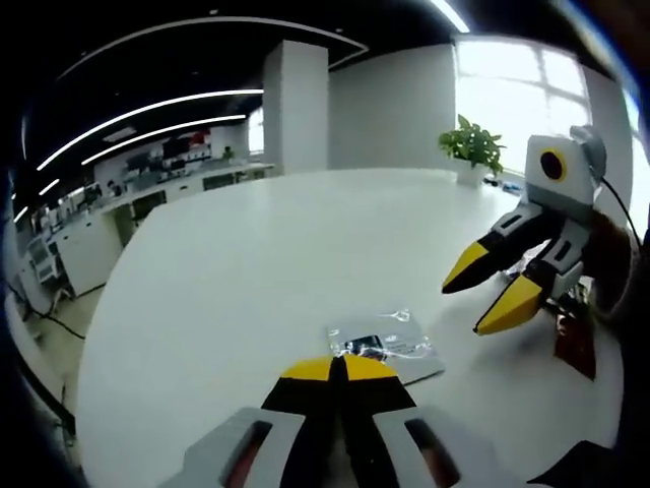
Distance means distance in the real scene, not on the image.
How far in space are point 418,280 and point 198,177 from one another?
7.664 ft

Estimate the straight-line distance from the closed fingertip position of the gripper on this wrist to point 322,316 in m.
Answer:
0.028

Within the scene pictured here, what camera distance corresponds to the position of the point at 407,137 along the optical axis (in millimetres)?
2435

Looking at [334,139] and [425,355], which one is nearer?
[425,355]

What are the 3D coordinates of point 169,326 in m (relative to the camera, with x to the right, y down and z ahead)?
(-0.131, 0.055, 0.126)

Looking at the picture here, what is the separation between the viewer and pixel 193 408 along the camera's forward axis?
3.00 inches

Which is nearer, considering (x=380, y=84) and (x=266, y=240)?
(x=266, y=240)

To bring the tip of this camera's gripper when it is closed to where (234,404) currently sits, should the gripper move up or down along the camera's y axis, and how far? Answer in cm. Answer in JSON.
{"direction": "down", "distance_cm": 2.8}

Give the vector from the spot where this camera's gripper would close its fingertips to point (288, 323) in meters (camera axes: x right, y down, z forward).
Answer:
(-0.030, -0.004, 0.019)

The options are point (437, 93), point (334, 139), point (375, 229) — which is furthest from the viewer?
point (334, 139)

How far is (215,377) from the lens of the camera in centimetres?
9.8

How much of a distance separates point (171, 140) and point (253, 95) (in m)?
2.190

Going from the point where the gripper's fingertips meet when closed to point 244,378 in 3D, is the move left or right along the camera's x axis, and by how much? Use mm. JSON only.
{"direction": "left", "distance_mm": 49}

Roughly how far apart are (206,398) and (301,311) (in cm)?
9.2

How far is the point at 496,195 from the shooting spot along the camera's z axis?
0.723 metres

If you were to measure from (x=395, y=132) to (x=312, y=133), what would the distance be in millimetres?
1144

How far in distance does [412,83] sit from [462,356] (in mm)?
3142

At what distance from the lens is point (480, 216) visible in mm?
397

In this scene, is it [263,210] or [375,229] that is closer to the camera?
[375,229]

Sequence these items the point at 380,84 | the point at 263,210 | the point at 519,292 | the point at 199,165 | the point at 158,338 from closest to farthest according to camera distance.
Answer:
the point at 519,292, the point at 158,338, the point at 263,210, the point at 380,84, the point at 199,165

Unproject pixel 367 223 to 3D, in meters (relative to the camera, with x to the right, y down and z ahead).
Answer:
(0.049, -0.050, 0.323)

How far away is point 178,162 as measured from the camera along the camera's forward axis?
3532 millimetres

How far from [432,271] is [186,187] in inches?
88.57

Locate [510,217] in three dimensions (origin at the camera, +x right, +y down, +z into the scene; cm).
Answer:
(15.7, -3.5, 14.4)

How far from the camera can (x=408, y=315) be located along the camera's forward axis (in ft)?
0.488

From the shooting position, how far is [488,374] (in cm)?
9.4

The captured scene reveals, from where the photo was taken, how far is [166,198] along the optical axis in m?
1.590
